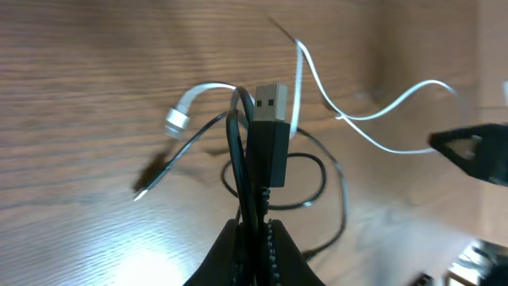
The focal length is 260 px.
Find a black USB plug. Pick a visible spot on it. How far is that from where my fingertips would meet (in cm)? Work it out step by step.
Where the fingertips would meet: at (253, 234), depth ≈ 9.5 cm
Black USB plug: at (268, 128), depth ≈ 9.1 cm
Forward = object depth - fingertip depth = 9.1 - 9.5 = -0.4 cm
Right of the fingertips ≈ 0.5 cm
Down from the fingertips ≈ -3.9 cm
Total distance = √(forward² + right² + down²) = √((-0.4)² + 0.5² + (-3.9)²) = 4.0 cm
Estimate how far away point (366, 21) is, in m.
0.426
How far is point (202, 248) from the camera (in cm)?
29.1
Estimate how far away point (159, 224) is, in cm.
26.5
